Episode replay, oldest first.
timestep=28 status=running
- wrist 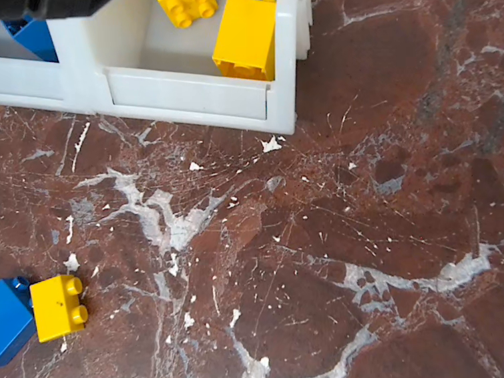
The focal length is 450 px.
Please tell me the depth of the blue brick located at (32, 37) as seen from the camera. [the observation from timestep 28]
28 cm.
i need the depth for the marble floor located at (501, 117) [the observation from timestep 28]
26 cm.
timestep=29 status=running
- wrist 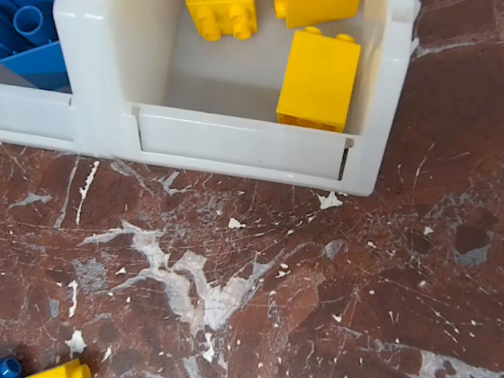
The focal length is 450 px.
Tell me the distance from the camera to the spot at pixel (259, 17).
24 cm.
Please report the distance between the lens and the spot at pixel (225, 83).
24 cm.
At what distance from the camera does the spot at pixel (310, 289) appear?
23 cm.
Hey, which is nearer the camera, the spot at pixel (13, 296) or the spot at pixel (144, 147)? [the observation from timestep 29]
The spot at pixel (144, 147).
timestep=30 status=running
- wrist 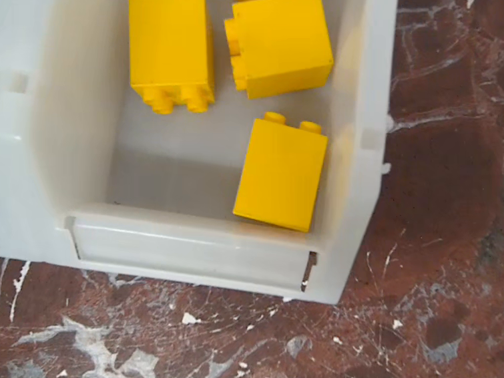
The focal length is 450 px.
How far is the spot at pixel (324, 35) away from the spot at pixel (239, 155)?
7 cm.
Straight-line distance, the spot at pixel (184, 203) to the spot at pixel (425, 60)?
14 cm.
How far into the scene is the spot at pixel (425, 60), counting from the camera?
22 cm.
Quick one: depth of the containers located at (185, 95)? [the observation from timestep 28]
26 cm.
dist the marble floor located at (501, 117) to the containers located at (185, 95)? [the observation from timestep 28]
19 cm.
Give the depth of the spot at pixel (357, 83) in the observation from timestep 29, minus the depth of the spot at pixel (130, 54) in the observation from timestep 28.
-8 cm.
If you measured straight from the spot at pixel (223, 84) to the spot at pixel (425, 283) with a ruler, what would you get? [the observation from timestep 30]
13 cm.
